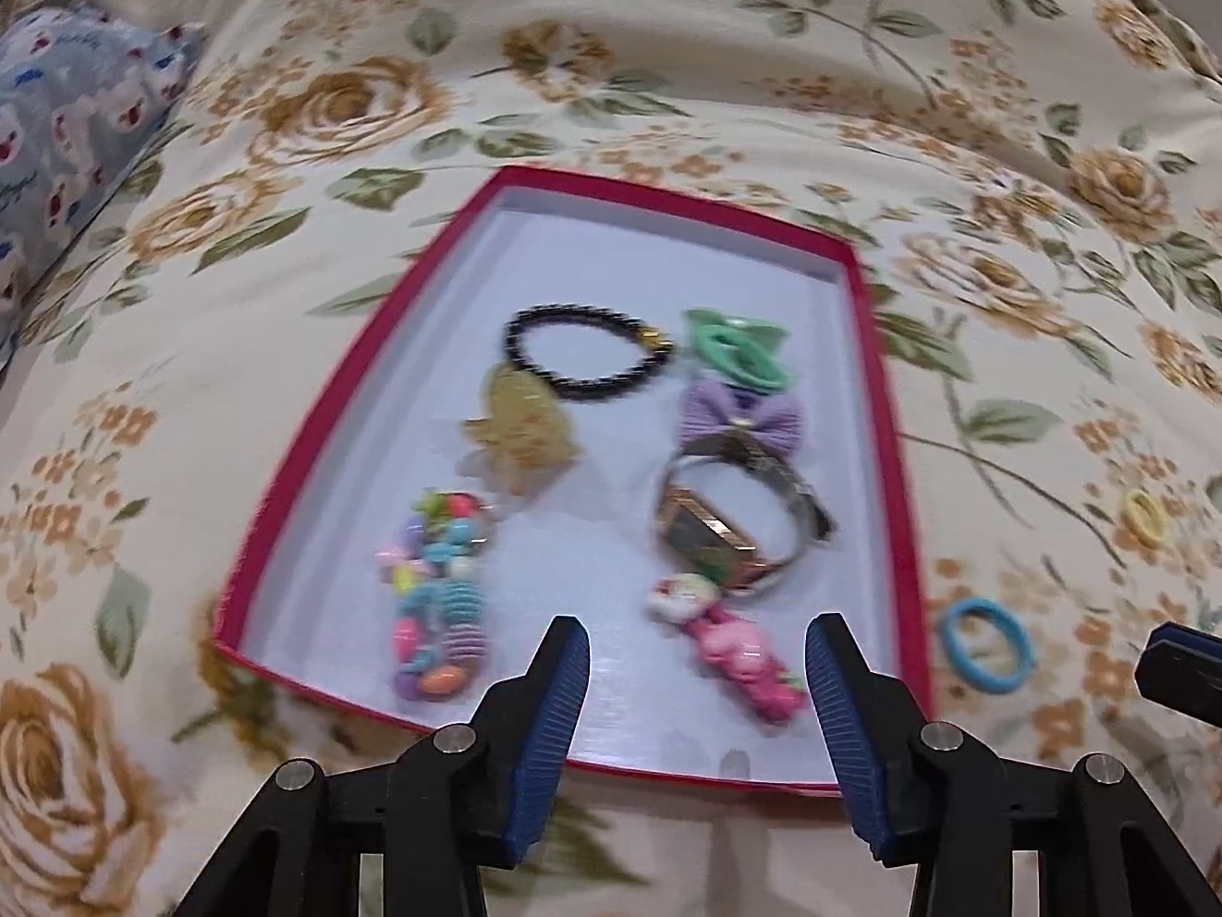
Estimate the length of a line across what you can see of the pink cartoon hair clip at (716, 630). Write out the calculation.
Actual size ≈ 6.0 cm
Opposite edges: (663, 579), (799, 709)
Apparent size = √((799 − 663)² + (709 − 579)²) = 188 px
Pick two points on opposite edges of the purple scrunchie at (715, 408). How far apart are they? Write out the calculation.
Actual size ≈ 4.8 cm
Opposite edges: (683, 408), (803, 427)
Apparent size = √((803 − 683)² + (427 − 408)²) = 121 px
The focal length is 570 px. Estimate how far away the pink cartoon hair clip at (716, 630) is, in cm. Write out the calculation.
Distance = focal length × actual size / apparent size = 570 × 6.0 / 188 = 18.2 cm
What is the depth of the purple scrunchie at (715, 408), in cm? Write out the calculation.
Distance = focal length × actual size / apparent size = 570 × 4.8 / 121 = 22.6 cm
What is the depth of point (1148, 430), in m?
0.311
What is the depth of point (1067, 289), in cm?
40.7
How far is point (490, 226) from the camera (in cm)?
28.1
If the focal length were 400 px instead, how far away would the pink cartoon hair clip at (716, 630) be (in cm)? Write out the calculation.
Distance = focal length × actual size / apparent size = 400 × 6.0 / 188 = 12.8 cm
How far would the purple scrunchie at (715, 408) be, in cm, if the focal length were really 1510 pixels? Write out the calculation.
Distance = focal length × actual size / apparent size = 1510 × 4.8 / 121 = 59.9 cm
